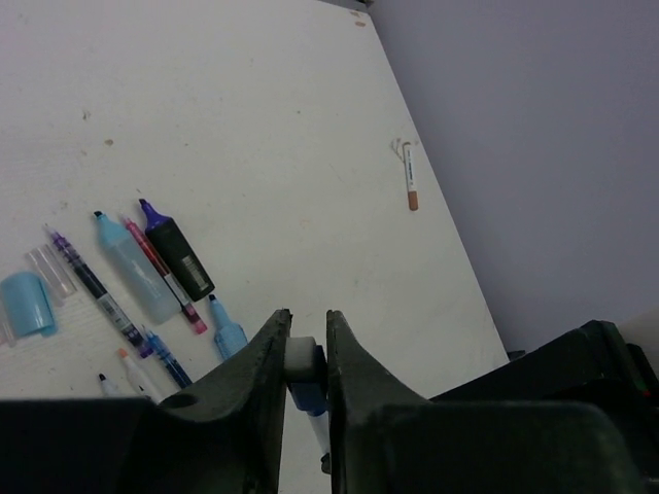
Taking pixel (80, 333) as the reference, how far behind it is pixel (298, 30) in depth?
Approx. 0.276 m

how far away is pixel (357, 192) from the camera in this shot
Approx. 0.559 m

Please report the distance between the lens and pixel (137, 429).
Approx. 0.034 m

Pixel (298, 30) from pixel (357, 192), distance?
Approx. 0.247 m

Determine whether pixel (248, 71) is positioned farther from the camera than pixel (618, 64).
No

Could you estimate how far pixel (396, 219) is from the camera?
Approx. 0.607 m

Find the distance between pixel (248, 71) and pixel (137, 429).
Approx. 0.506 m

